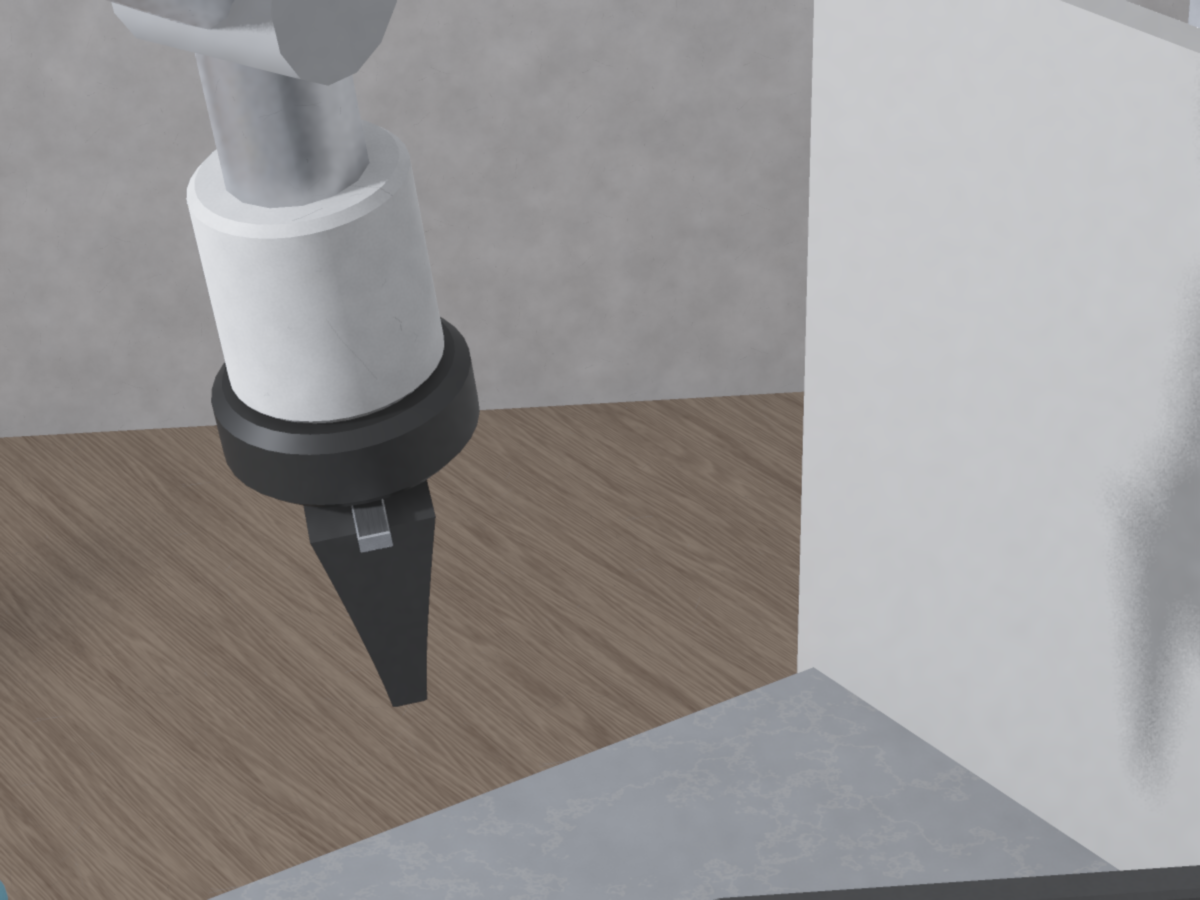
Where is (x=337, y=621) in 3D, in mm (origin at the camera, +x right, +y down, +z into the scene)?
(-251, 164, 2988)

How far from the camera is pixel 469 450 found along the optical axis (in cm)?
331.0

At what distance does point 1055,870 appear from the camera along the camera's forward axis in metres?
1.313

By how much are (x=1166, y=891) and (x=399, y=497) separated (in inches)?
21.66

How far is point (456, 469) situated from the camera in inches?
128.77

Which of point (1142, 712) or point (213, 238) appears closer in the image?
point (213, 238)

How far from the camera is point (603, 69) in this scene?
323.8cm

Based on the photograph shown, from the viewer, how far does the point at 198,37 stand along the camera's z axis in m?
0.907

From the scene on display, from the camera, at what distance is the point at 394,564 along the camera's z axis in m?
1.001

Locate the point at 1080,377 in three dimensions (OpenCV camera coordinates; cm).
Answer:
(19.2, -2.9, 124.9)

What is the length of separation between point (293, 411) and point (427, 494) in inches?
2.15

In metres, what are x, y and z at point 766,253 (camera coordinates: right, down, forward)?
(0.179, -0.211, 3.353)

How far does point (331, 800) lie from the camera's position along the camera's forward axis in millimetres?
2710

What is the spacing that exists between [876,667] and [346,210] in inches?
21.73

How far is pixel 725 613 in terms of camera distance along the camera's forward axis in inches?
117.96

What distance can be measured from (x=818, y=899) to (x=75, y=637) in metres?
2.551

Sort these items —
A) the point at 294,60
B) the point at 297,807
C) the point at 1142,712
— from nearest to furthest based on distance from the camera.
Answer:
1. the point at 294,60
2. the point at 1142,712
3. the point at 297,807

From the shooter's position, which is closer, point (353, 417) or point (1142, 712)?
point (353, 417)

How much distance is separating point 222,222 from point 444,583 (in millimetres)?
2121

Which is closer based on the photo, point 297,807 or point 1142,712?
point 1142,712

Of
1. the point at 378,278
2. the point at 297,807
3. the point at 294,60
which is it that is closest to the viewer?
the point at 294,60

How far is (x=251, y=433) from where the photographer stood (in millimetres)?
981

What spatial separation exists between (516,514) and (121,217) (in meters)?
0.520
